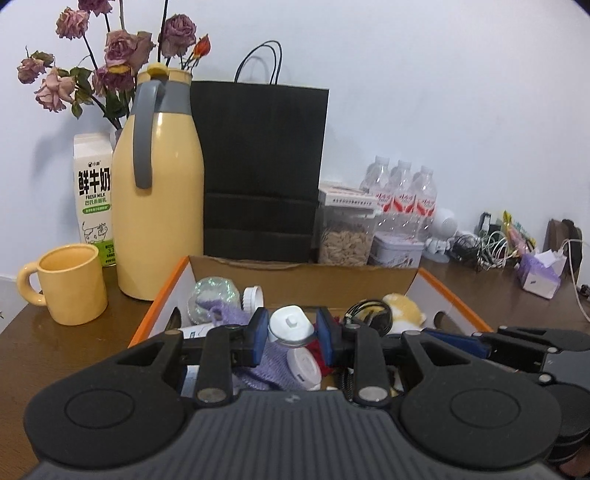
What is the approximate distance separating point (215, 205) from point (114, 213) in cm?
18.7

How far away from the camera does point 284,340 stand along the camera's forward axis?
131 millimetres

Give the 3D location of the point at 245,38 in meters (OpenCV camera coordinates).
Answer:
(-0.101, -0.439, 0.454)

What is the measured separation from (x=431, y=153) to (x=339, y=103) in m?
0.271

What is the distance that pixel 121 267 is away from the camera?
1.083 ft

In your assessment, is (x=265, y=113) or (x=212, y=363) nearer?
(x=212, y=363)

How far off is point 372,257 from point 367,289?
0.191 m

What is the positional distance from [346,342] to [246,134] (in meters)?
0.417

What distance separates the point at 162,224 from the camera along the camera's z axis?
12.37 inches

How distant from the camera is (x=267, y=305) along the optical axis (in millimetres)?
366

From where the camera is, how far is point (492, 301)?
1.449 ft

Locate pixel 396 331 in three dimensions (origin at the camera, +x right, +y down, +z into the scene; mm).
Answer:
(102, 83, 249)

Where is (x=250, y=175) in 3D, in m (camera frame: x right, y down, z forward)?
(-0.073, -0.122, 0.458)

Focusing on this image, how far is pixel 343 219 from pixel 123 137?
1.256 ft

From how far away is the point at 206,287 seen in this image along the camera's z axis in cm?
28.9

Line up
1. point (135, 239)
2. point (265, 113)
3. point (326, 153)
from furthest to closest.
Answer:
point (326, 153)
point (265, 113)
point (135, 239)

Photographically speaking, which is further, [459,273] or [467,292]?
[459,273]

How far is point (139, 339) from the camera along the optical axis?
17.4 centimetres

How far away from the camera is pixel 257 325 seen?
0.381 ft

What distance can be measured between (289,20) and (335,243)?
49.6 cm

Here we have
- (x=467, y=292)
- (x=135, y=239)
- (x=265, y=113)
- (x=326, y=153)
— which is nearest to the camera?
(x=135, y=239)

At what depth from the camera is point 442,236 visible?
0.628m
